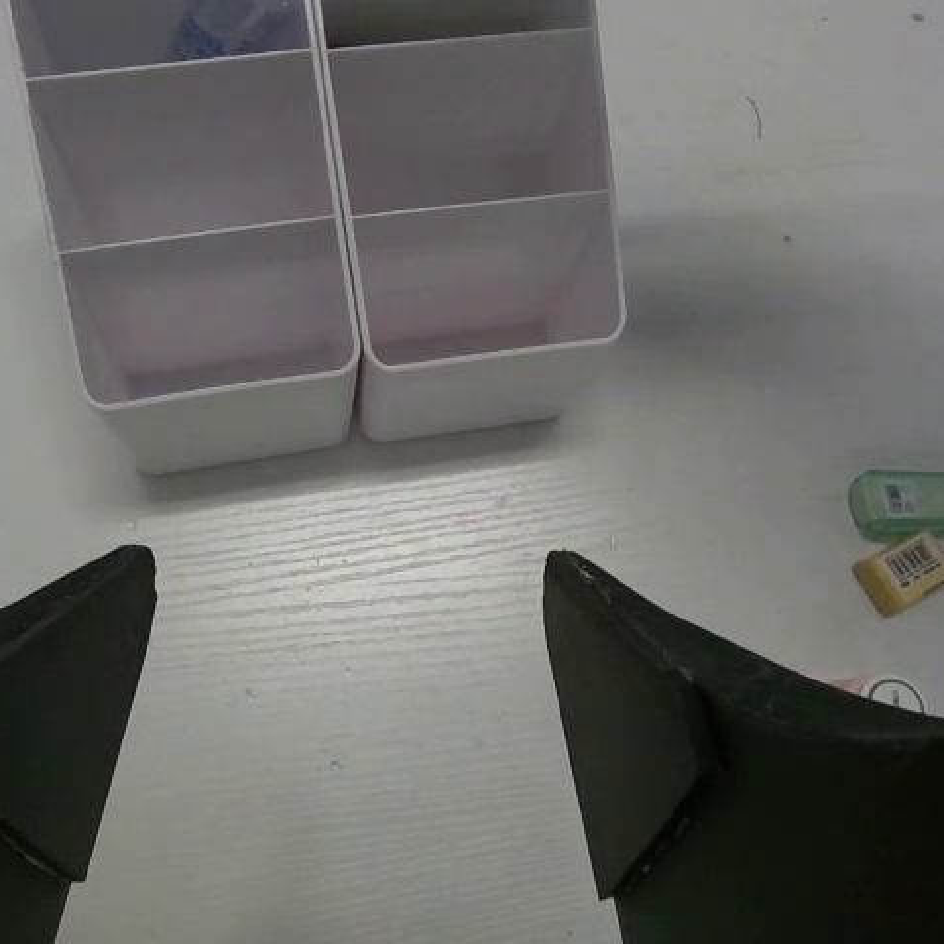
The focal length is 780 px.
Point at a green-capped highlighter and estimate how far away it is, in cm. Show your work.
Position in the image: (891, 502)
Edges: (933, 474), (933, 531)
Size in the image = 531 − 474 = 57 px
True size ≈ 2.5 cm
Depth = focal length × true size ÷ size in the image = 780 × 2.5 ÷ 57 = 34.2 cm
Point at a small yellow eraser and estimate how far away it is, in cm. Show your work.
Position in the image: (913, 569)
Edges: (868, 595), (941, 549)
Size in the image = √((941 − 868)² + (595 − 549)²) = 86 px
True size ≈ 3.5 cm
Depth = focal length × true size ÷ size in the image = 780 × 3.5 ÷ 86 = 31.7 cm
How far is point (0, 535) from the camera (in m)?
0.311
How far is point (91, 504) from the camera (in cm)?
31.7
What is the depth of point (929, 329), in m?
0.366
